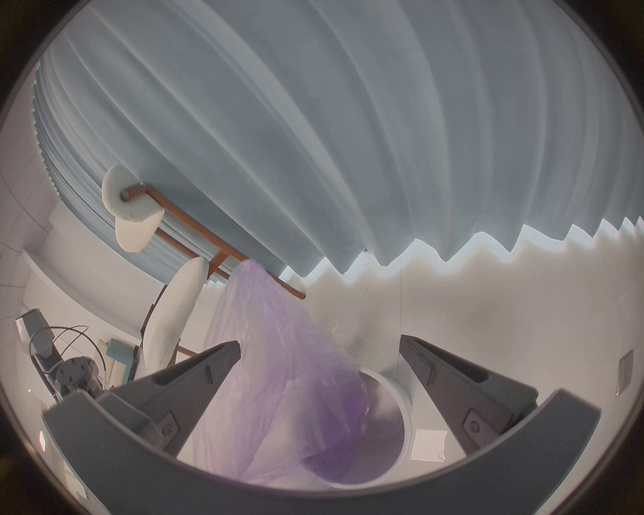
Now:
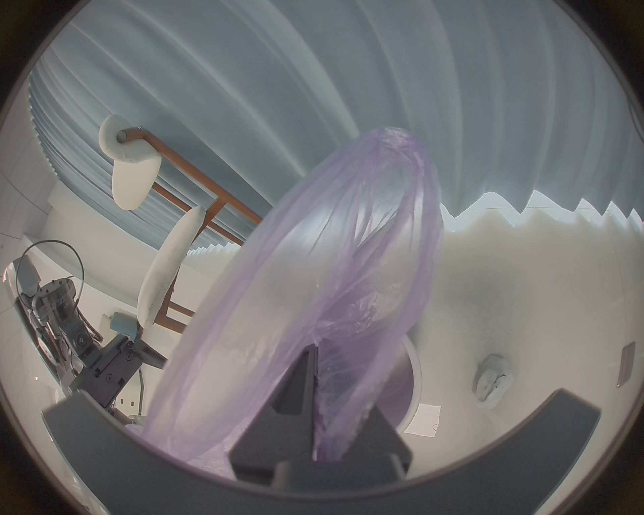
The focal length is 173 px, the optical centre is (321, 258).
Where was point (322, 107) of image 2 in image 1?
[316, 166]
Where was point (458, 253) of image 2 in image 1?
[451, 295]
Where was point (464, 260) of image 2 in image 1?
[456, 301]
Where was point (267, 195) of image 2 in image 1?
[268, 244]
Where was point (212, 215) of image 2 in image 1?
[215, 266]
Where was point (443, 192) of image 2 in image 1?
[434, 242]
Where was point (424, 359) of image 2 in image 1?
[422, 398]
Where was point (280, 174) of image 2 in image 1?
[279, 224]
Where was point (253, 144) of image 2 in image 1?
[253, 198]
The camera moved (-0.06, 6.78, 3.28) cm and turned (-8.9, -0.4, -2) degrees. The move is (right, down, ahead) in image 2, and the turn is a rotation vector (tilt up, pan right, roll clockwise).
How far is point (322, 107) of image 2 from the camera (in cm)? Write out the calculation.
Match in image 1: (316, 166)
Lens distortion: too large to triangulate
Depth: about 32.3 cm
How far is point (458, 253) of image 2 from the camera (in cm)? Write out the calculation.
Match in image 1: (451, 295)
Lens distortion: too large to triangulate
Depth: about 40.1 cm
